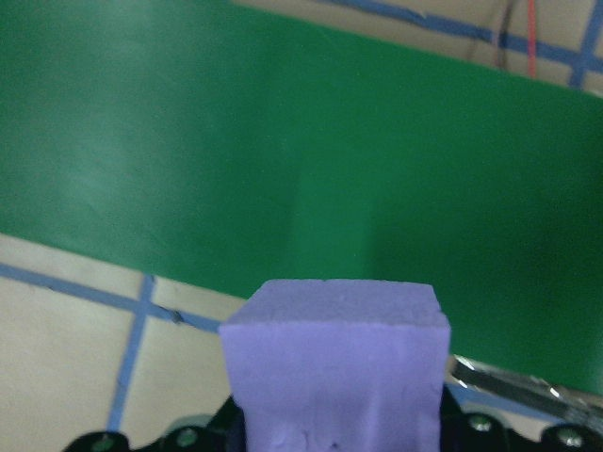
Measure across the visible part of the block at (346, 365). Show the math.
True span ≈ 6.1 cm
Edge pixels: (226, 365), (444, 365)
Apparent span = 444 − 226 = 218 px
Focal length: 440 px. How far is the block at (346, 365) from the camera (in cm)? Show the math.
Distance from the camera = focal length × true span / apparent span = 440 × 6.1 / 218 = 12.3 cm
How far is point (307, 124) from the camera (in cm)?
22.2
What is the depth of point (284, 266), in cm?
22.7
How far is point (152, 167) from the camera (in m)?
0.230
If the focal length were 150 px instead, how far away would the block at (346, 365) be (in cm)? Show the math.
Distance from the camera = focal length × true span / apparent span = 150 × 6.1 / 218 = 4.2 cm
